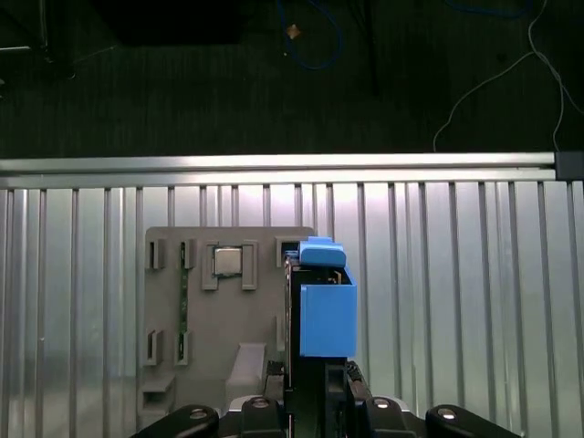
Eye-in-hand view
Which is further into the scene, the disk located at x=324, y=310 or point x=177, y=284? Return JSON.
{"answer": "point x=177, y=284"}

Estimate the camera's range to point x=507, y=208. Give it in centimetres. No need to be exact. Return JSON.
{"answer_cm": 46}

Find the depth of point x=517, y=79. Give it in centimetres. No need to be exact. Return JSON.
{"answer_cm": 134}

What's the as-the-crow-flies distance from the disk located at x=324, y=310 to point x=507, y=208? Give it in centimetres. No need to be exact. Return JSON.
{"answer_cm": 44}

